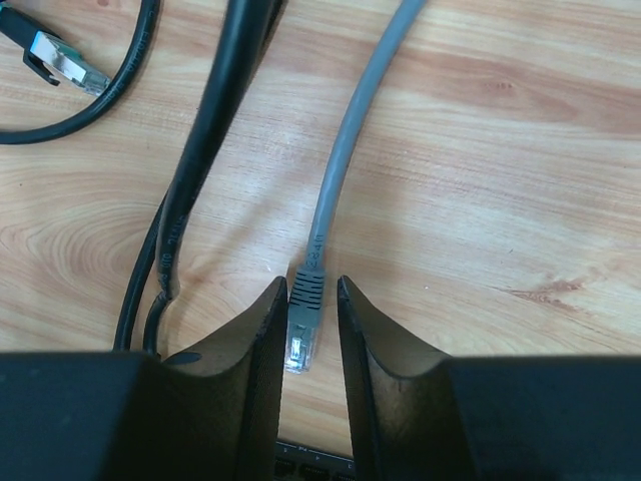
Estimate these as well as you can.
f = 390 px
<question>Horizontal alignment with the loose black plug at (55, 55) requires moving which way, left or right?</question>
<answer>left</answer>
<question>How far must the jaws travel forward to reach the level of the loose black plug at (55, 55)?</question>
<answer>2.0in</answer>
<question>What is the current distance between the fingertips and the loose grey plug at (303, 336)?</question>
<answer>0.7in</answer>
